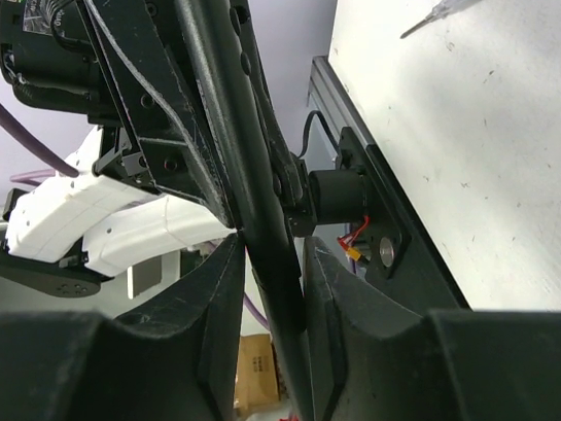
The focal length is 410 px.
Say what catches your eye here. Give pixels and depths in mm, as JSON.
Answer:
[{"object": "remote control", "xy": [229, 105], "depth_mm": 110}]

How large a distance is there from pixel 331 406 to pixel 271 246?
0.06 meters

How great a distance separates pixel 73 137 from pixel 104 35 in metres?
0.58

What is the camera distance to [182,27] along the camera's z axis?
0.11 meters

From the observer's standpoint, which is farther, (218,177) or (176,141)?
(176,141)

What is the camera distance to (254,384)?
2125 mm

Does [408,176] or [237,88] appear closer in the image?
[237,88]

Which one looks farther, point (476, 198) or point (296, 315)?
point (476, 198)

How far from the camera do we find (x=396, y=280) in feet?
1.34

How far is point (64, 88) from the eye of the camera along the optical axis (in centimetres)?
24.2

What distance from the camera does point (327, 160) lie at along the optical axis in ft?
2.00

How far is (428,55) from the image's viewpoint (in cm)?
32.5

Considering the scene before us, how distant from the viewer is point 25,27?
0.22 meters

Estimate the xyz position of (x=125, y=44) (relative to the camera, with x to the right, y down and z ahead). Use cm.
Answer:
(-5.7, -6.1, 14.7)

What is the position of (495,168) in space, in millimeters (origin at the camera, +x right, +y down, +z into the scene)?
(139, -27, 258)

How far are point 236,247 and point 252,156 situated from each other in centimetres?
3.0

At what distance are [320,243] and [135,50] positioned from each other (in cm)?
9.7

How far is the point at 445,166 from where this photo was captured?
12.38 inches
